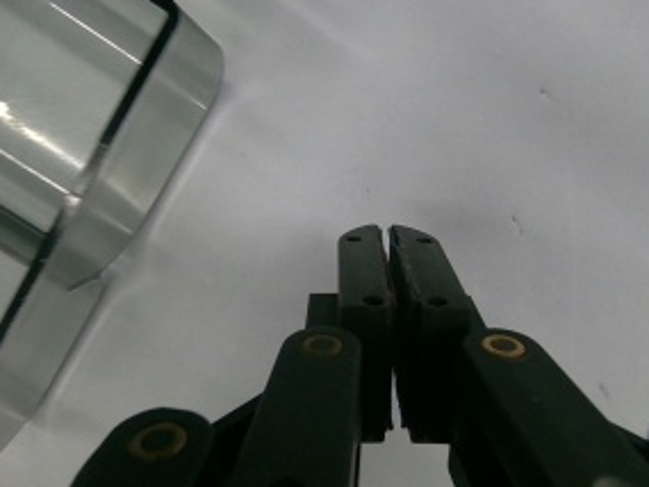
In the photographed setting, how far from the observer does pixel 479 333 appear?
0.073 metres

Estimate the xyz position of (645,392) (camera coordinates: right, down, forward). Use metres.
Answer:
(0.090, 0.042, 0.134)

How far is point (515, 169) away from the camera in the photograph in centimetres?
12.4

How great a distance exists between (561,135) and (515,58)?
0.073 feet

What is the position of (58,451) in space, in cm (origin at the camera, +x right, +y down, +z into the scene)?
(-7.8, 6.1, 14.6)

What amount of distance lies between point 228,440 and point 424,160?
0.282 feet

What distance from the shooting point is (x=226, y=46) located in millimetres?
122

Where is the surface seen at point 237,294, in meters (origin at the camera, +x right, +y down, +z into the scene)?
(-0.023, 0.014, 0.134)

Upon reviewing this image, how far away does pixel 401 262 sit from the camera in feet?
0.294

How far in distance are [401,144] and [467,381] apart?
7.1 cm

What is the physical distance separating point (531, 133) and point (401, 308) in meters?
0.066

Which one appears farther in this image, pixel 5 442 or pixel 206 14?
pixel 5 442

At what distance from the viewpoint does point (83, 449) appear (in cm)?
14.5

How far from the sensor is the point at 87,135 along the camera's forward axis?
0.127 metres

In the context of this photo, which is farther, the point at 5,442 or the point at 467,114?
the point at 5,442

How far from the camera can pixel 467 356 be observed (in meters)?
0.069

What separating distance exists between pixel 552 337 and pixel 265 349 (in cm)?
7.8

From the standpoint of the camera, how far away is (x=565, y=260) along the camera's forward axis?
0.128 meters

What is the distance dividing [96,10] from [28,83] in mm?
25

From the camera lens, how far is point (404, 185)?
126 mm
